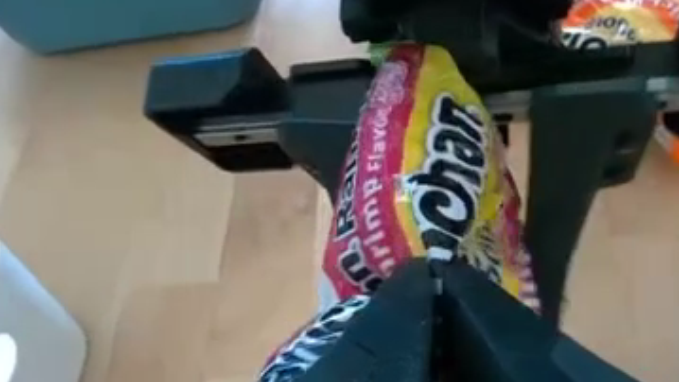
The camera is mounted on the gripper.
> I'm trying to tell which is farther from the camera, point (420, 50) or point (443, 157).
point (420, 50)
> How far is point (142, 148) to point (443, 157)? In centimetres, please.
28.3
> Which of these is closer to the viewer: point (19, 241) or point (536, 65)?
point (536, 65)
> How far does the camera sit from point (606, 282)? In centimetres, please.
26.9
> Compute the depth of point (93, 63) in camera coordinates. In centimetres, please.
42.3
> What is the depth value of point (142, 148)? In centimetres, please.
36.9
